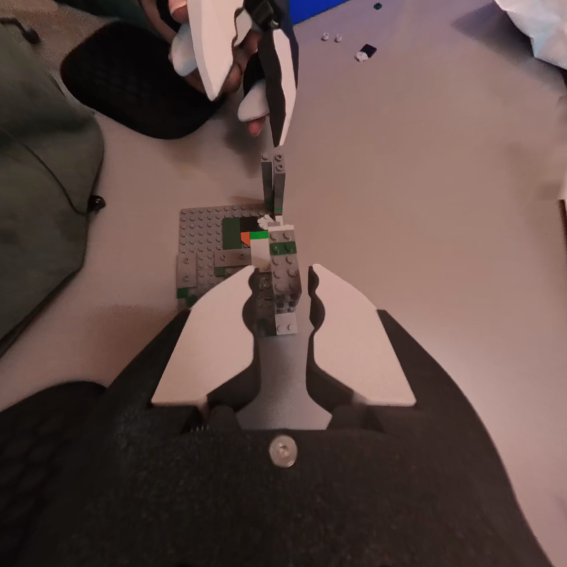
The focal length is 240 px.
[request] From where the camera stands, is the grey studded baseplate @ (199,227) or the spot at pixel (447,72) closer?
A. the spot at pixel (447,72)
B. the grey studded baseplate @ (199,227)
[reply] B
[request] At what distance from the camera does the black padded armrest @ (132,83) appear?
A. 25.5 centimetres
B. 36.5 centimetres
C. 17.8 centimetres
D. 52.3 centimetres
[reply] A
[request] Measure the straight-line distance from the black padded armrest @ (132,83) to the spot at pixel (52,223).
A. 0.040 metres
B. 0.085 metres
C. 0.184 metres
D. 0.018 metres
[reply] C
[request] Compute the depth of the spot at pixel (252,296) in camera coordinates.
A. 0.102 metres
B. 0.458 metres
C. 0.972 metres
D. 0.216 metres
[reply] A
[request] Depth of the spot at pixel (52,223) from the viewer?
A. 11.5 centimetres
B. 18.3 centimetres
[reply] B
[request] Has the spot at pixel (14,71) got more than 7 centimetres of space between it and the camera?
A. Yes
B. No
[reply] A
